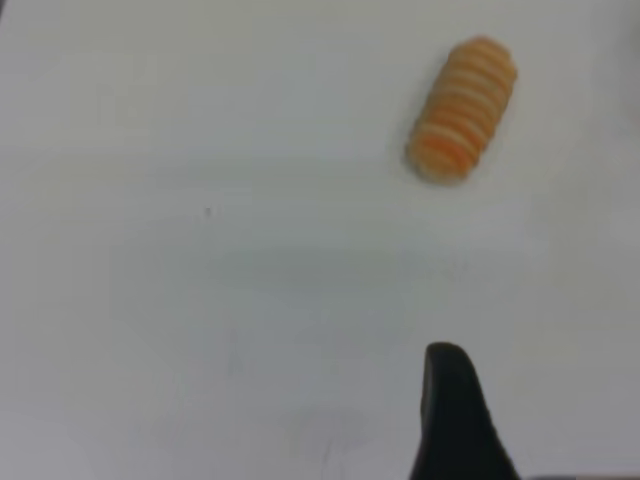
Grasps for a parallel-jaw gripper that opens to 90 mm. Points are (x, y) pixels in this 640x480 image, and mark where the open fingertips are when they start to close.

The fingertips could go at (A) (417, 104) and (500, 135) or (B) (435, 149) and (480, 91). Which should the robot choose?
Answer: A

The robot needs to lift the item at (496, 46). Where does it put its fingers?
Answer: [[415, 96], [508, 132]]

